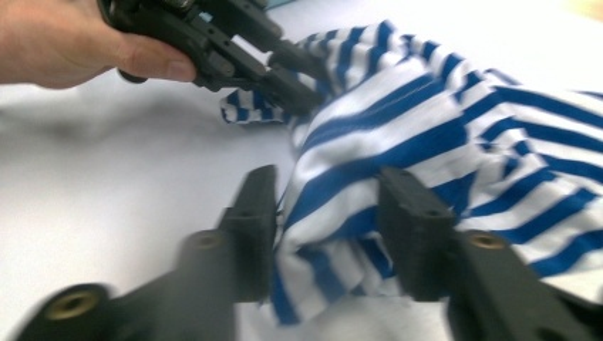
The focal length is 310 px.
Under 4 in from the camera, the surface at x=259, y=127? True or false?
false
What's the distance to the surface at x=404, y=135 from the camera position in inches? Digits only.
4.6
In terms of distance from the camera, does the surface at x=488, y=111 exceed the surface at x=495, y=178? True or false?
true
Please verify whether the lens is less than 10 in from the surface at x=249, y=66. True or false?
true
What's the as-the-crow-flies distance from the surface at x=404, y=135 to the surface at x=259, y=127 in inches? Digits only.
5.1
